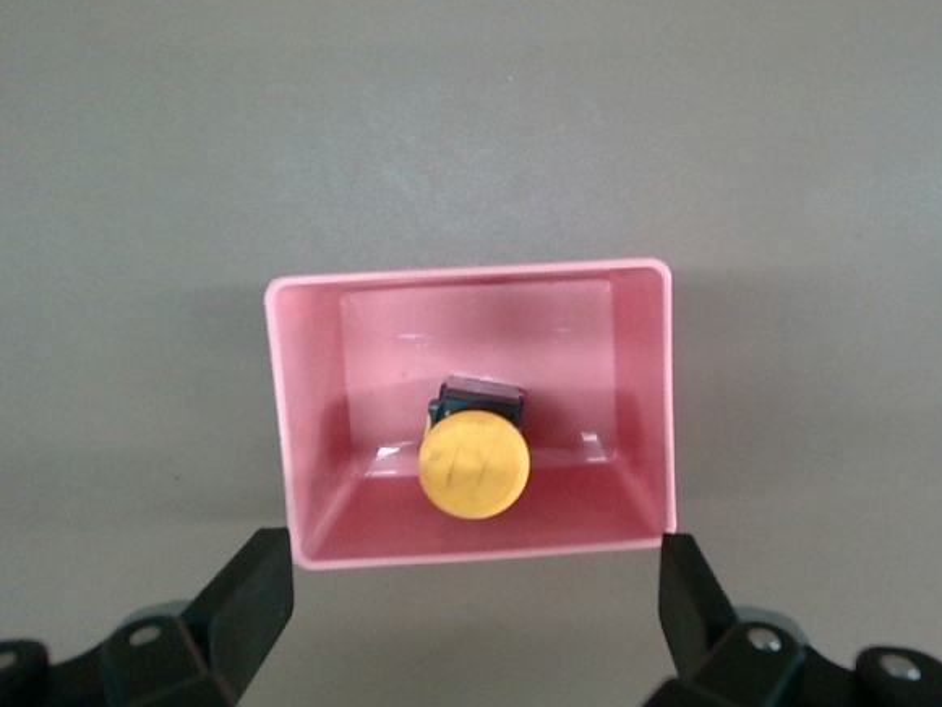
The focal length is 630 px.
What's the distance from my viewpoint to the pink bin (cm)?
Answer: roughly 28.9 centimetres
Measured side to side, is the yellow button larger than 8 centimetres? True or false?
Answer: false
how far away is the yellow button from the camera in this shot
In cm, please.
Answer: roughly 21.7 centimetres
